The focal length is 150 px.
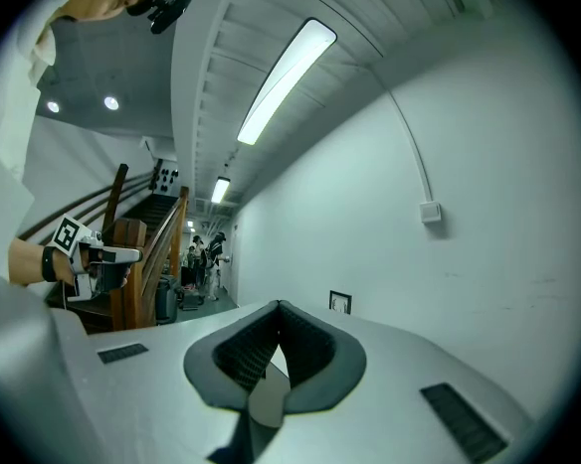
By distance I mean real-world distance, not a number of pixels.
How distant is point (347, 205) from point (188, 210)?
4492 millimetres

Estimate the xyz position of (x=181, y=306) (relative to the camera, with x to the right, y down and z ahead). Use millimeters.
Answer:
(-2079, 1454, 2316)

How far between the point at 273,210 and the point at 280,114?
111.6 centimetres

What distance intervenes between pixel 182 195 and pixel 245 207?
4.166 ft

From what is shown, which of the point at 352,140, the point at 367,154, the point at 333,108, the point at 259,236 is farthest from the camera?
the point at 259,236

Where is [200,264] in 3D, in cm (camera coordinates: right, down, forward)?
(-203.4, 75.4, 304.1)

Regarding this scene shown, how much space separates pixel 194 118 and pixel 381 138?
1676mm

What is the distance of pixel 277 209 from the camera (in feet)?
5.887

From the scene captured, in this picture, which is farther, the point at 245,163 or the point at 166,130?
the point at 166,130

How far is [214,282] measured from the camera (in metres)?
3.172

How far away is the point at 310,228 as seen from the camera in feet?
4.072

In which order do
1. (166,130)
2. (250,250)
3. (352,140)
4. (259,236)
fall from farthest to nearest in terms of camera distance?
(166,130) > (250,250) > (259,236) > (352,140)

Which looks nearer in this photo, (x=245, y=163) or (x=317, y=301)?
(x=317, y=301)

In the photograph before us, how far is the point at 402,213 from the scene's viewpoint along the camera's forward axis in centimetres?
65.0

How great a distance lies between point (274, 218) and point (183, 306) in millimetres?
2451

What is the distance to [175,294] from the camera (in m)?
1.919

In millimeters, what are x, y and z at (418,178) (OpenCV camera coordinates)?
(618, -255, 582)

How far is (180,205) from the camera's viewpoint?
237.9cm

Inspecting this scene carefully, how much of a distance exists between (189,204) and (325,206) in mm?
3767

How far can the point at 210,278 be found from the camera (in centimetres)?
312.0

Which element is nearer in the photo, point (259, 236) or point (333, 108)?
point (333, 108)

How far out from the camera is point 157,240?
131.4 centimetres

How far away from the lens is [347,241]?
0.923 meters
